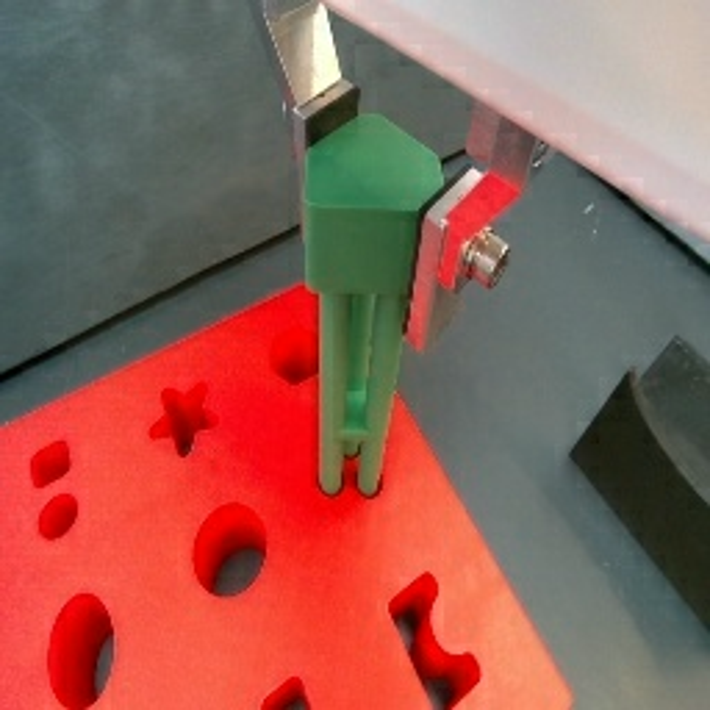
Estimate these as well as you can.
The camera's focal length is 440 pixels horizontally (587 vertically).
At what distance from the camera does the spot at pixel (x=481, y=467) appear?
294 millimetres
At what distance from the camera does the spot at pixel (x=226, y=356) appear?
264 millimetres
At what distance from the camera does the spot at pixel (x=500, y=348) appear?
344 millimetres
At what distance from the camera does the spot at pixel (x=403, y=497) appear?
228 millimetres
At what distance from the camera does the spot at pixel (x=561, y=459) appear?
300 millimetres
